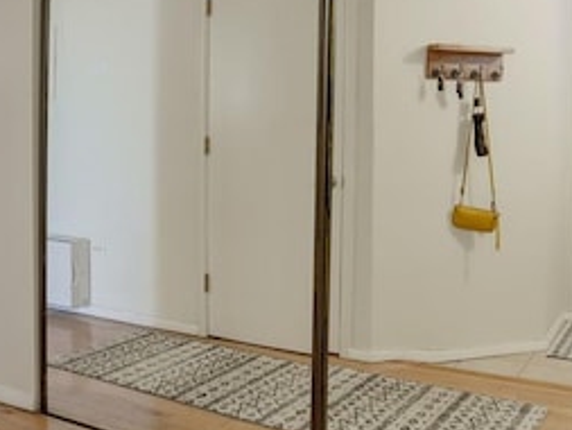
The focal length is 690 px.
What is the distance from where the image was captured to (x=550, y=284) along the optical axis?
3.18 metres

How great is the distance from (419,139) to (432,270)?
62cm

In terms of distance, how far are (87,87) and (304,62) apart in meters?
1.18

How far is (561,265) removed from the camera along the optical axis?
10.2 ft

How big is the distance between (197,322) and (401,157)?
4.36 ft

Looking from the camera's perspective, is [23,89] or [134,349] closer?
[23,89]

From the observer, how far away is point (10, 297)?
3059mm

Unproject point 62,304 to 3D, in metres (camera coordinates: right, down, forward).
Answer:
(-1.14, 0.44, 3.63)

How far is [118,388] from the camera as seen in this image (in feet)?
10.8

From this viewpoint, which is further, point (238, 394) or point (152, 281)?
point (152, 281)

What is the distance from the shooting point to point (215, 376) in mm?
3306

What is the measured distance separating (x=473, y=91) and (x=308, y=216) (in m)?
0.98

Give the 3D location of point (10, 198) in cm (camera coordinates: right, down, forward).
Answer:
(-117, -8, 298)

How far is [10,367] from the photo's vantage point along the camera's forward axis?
3.11 metres

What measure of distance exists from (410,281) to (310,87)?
102cm

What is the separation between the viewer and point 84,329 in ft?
12.1

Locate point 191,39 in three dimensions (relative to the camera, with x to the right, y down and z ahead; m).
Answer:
(-0.49, -0.90, 3.48)

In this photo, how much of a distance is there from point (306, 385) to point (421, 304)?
664mm

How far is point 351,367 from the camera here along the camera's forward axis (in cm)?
329

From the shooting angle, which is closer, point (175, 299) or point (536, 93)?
point (536, 93)

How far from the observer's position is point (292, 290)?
10.9 feet
